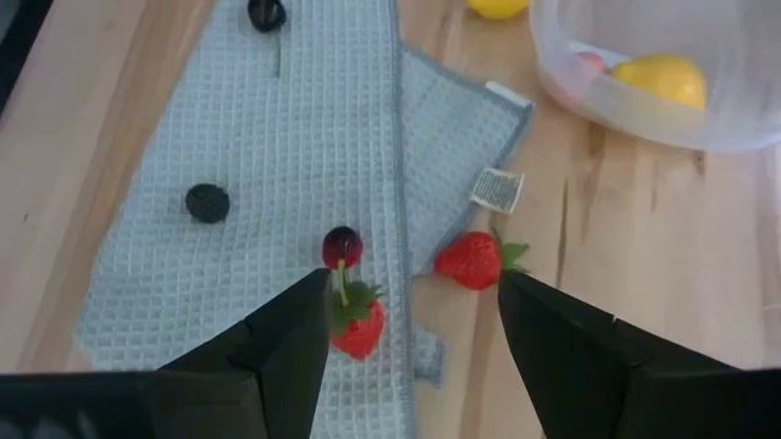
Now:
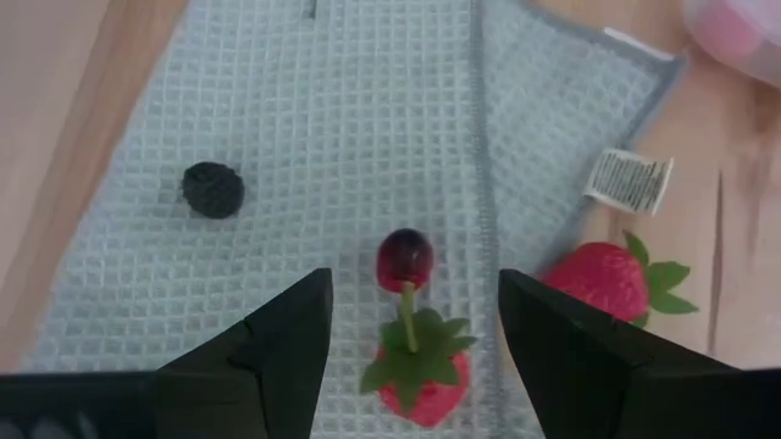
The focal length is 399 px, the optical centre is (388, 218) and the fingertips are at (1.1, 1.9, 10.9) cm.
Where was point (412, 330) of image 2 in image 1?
[344, 291]
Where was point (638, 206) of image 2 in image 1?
[504, 207]
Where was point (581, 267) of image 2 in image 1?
[460, 249]
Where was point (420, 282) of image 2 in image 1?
[352, 263]
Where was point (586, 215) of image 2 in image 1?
[472, 215]
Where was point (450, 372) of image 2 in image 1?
[369, 317]
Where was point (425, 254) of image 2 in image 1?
[356, 244]
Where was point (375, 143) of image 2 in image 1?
[324, 167]
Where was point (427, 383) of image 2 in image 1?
[352, 322]
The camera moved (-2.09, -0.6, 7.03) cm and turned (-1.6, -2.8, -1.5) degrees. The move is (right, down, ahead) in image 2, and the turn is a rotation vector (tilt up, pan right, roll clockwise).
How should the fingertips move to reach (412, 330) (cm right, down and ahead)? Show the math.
In image 1: (344, 291)
Lens distortion: small
Corrected for the turn = (344, 291) rotated by (1.6, 2.8, 1.5) degrees = (362, 278)
Parallax in y = 278 − 330 = -52 px
Pixels from centre = 278 − 218 = 60 px
Depth = (focal length × move down − pixels from centre × move ahead) ÷ parallax = (399 × (-0.6) − 60 × 7.03) ÷ (-52) = (-239.4 − 421.8) ÷ (-52) = -661.2 ÷ (-52) = 12.7 cm
Right of the camera = (x − centre x) × depth ÷ focal length = (412 − 388) × 12.7 ÷ 399 = 0.8 cm
Down from the camera = (y − centre y) × depth ÷ focal length = (330 − 218) × 12.7 ÷ 399 = 3.6 cm
From the fingertips = (right, down, depth) − fingertips = (0.8, 3.6, 12.7) − (1.1, 1.9, 10.9) = (-0.3, 1.7, 1.8) cm
Is that point where the fingertips would close? no
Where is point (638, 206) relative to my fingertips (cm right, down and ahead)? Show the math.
In image 1: (504, 207)
Lens distortion: small
Corrected for the turn = (504, 207) rotated by (1.6, 2.8, 1.5) degrees = (526, 199)
Parallax in x = 526 − 638 = -112 px
Pixels from centre = 526 − 388 = 138 px
Depth = (focal length × move right − pixels from centre × move ahead) ÷ parallax = (399 × (-2.09) − 138 × 7.03) ÷ (-112) = (-833.91 − 970.14) ÷ (-112) = -1804.05 ÷ (-112) = 16.1 cm
Right of the camera = (x − centre x) × depth ÷ focal length = (638 − 388) × 16.1 ÷ 399 = 10.1 cm
Down from the camera = (y − centre y) × depth ÷ focal length = (206 − 218) × 16.1 ÷ 399 = -0.5 cm
From the fingertips = (right, down, depth) − fingertips = (10.1, -0.5, 16.1) − (1.1, 1.9, 10.9) = (9.0, -2.4, 5.2) cm
Is that point where the fingertips would close? no
